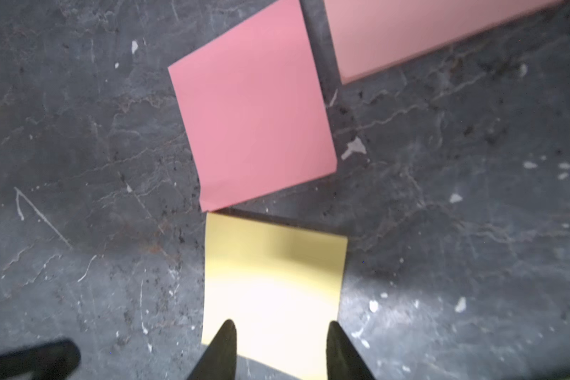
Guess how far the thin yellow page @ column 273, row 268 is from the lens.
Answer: Around 13.1 cm.
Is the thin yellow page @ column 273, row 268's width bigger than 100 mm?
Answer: Nope.
